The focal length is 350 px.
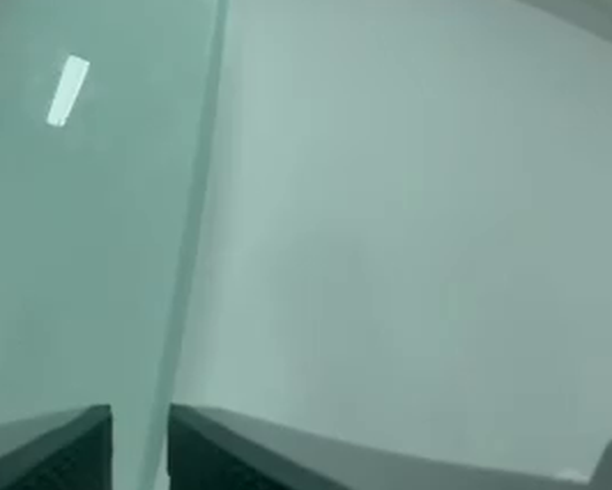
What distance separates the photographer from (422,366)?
0.69 meters

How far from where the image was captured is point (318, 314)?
0.71 metres

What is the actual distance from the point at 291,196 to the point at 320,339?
297mm

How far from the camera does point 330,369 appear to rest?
0.69m

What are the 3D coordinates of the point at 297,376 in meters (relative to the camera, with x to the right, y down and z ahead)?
(-0.005, 0.254, 0.686)

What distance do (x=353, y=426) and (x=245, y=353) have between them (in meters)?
0.25

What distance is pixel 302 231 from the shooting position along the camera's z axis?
2.469ft

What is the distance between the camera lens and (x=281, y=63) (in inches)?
33.00

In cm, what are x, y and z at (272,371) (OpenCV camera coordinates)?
(-5.4, 24.6, 67.5)

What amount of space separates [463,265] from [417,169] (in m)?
0.22

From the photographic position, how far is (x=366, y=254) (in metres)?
0.74

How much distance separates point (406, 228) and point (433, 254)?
74 millimetres

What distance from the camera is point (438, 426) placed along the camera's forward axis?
67.1 centimetres

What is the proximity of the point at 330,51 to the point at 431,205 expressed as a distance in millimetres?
454

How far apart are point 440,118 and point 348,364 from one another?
58.1cm

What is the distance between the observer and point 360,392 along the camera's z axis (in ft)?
2.21

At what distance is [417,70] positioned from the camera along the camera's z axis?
34.74 inches

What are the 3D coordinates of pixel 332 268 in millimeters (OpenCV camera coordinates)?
(53, 46, 735)
